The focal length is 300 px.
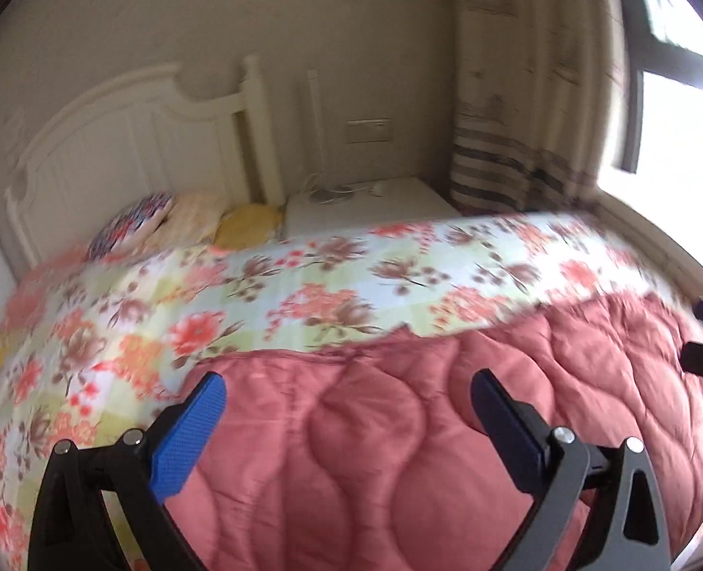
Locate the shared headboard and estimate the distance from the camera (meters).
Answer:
(124, 133), 0.787 meters

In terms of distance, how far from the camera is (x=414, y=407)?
0.194 meters

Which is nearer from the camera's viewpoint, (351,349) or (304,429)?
(304,429)

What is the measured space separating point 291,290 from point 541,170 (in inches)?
29.05

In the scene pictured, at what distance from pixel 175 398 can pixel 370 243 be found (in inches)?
13.21

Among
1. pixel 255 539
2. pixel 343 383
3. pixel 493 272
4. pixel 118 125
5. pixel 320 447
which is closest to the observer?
pixel 255 539

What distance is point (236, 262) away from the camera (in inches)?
17.58

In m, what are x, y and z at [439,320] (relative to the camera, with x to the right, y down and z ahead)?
(0.094, 0.037, 0.307)

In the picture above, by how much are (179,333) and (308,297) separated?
0.173 metres

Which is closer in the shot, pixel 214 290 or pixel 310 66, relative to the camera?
pixel 214 290

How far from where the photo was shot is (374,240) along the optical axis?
0.452m

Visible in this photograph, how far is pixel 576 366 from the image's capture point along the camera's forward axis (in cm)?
17.8

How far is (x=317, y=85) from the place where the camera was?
89.5cm

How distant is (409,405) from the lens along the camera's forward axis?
0.196m

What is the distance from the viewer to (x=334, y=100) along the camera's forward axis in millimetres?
939

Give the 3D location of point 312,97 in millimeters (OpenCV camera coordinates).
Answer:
(-137, -678, 914)

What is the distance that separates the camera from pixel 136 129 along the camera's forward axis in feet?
2.611

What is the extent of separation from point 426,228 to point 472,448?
1.210 feet
